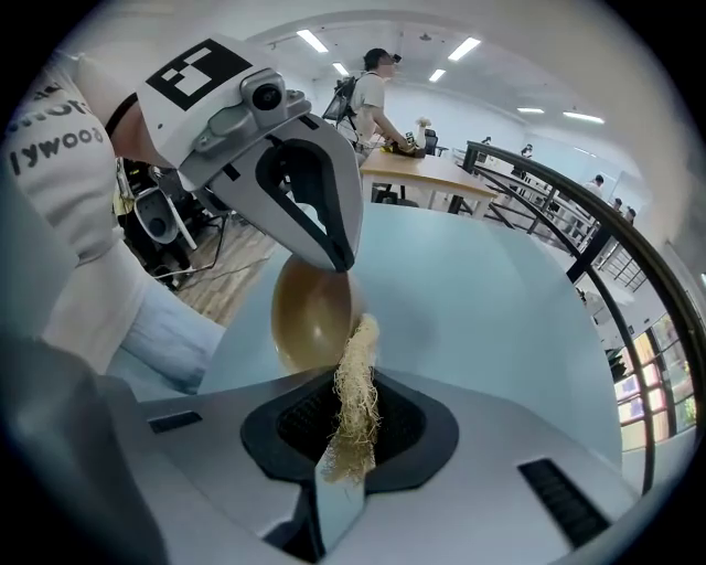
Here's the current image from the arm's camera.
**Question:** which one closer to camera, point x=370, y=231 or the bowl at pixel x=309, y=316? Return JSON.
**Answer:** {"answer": "bowl at pixel x=309, y=316"}

